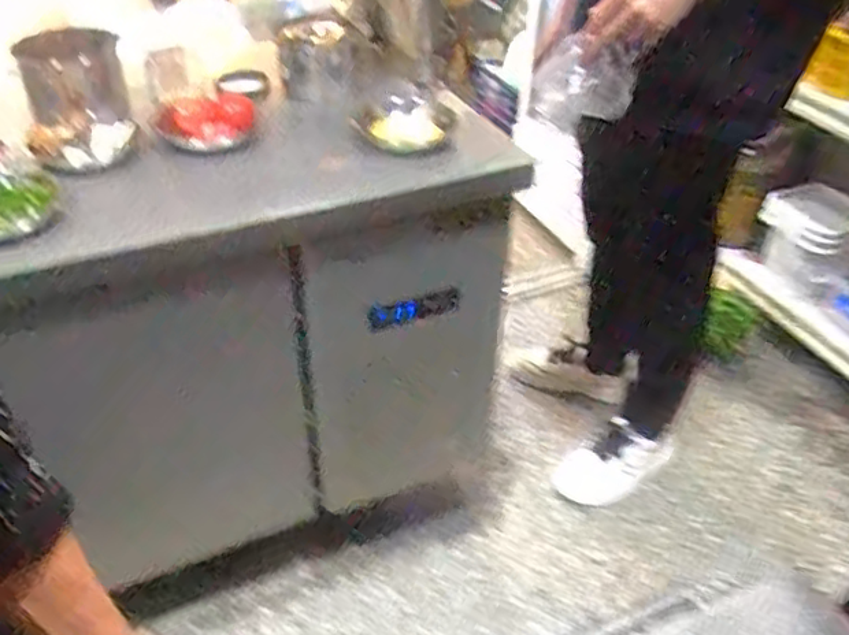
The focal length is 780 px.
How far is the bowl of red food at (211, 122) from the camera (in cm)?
109.2
